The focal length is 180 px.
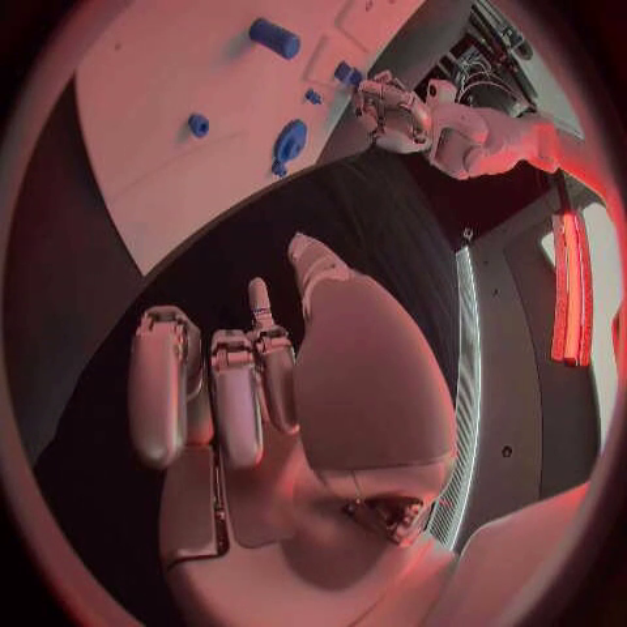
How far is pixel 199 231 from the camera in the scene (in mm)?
211

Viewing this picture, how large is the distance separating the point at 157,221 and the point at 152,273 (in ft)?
0.236

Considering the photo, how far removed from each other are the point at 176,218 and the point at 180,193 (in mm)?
29

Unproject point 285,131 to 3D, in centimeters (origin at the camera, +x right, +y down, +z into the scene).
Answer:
(-3.2, -19.9, 19.3)

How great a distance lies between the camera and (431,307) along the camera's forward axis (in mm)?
1287

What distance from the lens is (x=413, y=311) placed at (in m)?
1.062

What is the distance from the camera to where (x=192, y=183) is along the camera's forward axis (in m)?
0.139

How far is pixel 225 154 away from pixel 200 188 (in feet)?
0.132

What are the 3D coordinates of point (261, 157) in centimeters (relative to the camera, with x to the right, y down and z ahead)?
(-6.5, -17.2, 20.4)

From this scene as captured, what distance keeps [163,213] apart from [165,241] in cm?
3.8

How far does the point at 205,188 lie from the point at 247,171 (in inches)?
2.67

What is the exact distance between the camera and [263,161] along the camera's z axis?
0.214 meters

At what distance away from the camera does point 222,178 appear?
17.4cm

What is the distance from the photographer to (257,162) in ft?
0.678

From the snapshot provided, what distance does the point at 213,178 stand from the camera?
0.161 metres

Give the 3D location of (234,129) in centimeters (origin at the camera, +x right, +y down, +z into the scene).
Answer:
(-7.4, -14.6, 13.1)

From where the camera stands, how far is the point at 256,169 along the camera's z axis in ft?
0.712

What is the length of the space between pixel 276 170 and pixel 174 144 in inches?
6.95

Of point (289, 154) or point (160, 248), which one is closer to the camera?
point (160, 248)
